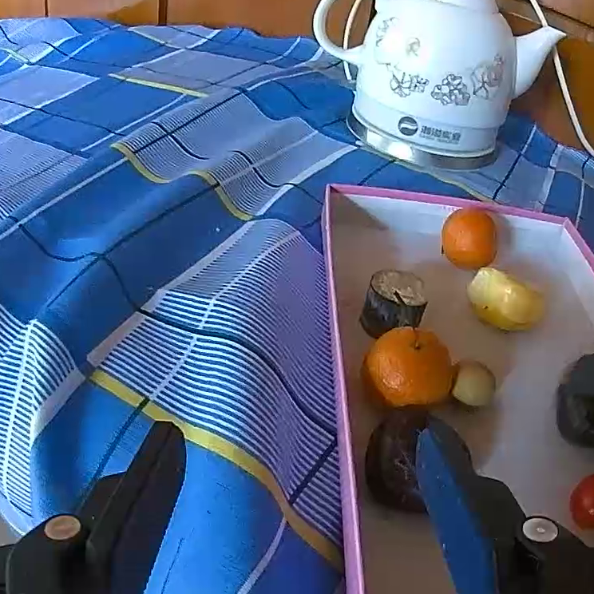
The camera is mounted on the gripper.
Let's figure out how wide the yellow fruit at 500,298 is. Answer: About 2.9 cm across.
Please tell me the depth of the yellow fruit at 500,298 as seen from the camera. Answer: Maybe 25.9 cm.
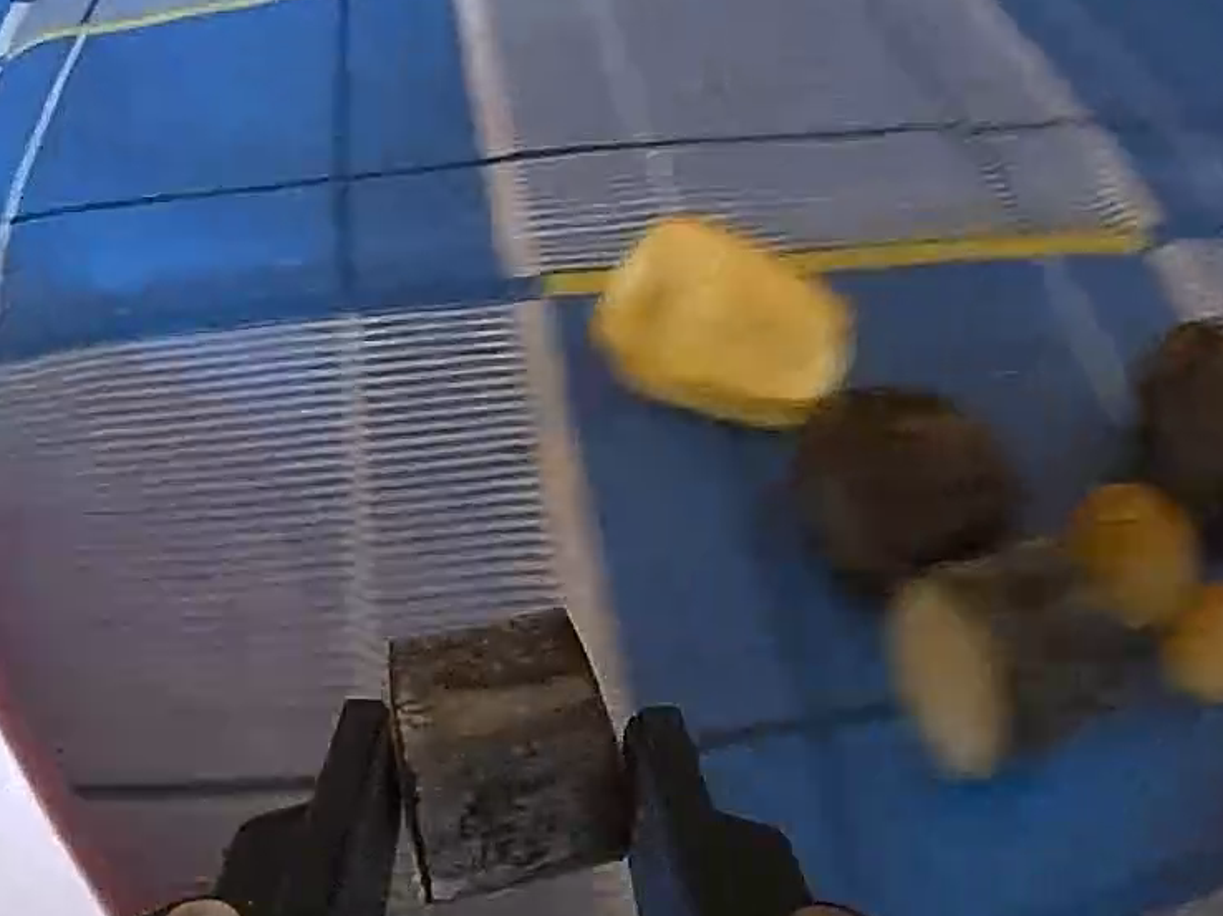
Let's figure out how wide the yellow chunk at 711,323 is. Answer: About 4.7 cm across.
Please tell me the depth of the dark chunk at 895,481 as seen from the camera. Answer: Maybe 17.1 cm.
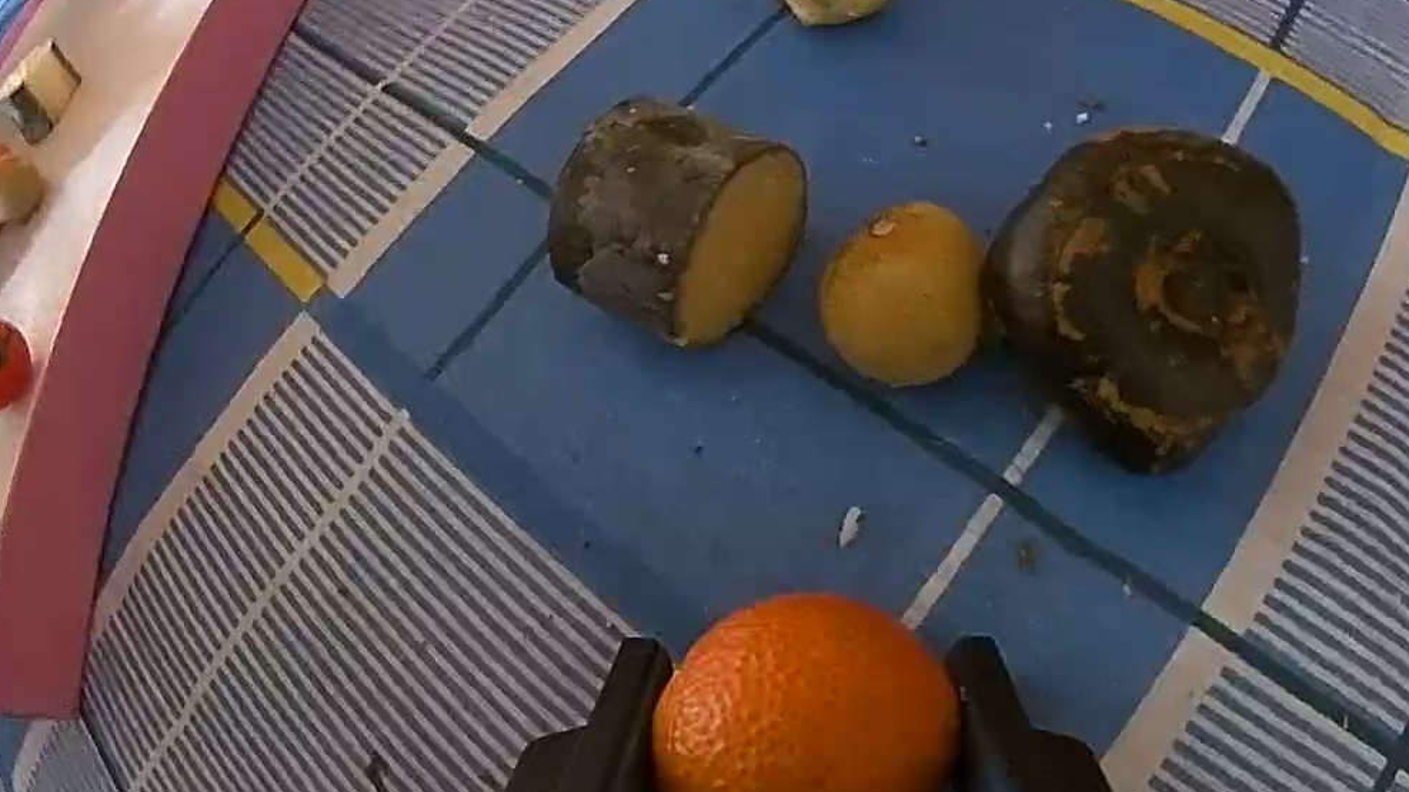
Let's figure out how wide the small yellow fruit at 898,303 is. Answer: About 2.4 cm across.
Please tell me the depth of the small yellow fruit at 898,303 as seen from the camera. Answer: Maybe 12.5 cm.
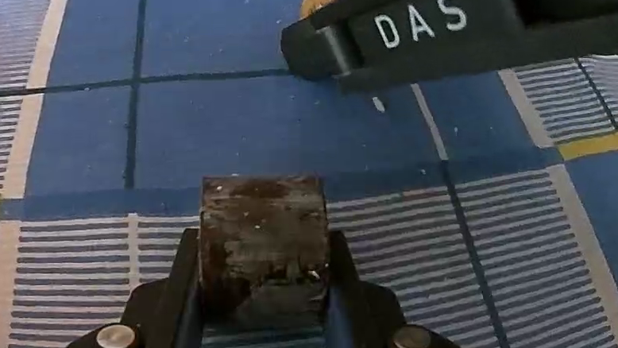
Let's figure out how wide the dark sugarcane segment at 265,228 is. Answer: About 2.8 cm across.
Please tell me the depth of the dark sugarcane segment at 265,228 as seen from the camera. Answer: Maybe 10.3 cm.
